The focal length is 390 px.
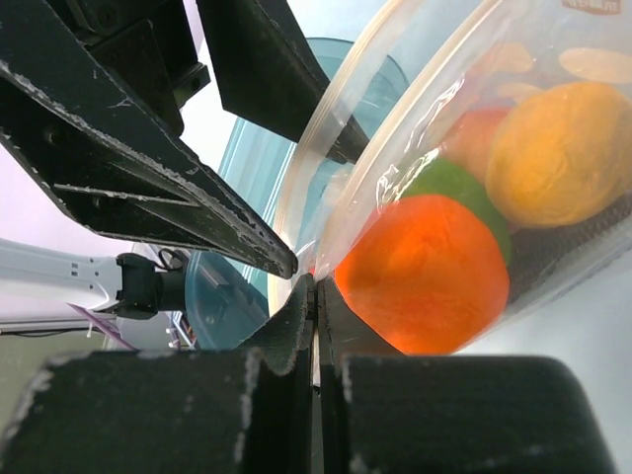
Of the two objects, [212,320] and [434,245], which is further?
[212,320]

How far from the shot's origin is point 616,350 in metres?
0.24

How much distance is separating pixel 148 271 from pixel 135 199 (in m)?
0.47

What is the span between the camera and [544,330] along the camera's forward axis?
27.1 cm

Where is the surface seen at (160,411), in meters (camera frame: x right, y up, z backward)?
(-0.013, -0.014, -0.032)

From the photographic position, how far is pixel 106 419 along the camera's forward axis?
31mm

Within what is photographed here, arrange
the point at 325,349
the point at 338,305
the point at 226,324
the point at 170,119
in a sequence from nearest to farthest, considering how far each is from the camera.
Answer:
the point at 325,349 → the point at 338,305 → the point at 170,119 → the point at 226,324

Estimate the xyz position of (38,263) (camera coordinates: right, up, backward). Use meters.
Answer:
(-0.317, -0.026, -0.428)

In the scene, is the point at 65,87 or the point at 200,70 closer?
the point at 65,87

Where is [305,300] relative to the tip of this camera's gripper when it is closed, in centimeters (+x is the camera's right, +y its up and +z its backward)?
(-0.3, -0.2, 3.2)

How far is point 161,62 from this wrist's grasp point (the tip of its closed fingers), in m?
0.11

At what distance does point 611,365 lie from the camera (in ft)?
0.79

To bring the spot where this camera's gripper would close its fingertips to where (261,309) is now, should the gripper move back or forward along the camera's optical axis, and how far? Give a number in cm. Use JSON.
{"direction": "forward", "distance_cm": 35.9}

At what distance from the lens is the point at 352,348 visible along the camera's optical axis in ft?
0.27

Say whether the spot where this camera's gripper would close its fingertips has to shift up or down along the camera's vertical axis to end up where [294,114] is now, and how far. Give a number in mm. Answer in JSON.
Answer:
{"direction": "up", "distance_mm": 68}

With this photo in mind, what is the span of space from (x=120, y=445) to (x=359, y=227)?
12.4 cm

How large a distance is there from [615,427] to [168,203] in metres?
0.29

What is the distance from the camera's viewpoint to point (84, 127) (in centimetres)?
10.1

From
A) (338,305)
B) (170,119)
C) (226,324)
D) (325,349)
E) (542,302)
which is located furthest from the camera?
(226,324)

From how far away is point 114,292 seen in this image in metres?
0.50

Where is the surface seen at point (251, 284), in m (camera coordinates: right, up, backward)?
(-0.098, -0.064, -0.545)

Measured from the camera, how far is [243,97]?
0.16 meters

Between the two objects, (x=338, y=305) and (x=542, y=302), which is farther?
(x=542, y=302)

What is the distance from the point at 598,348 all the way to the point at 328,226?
0.22 m

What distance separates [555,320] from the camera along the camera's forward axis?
10.51 inches

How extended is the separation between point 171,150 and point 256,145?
39.1 cm

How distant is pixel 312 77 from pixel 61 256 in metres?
0.44
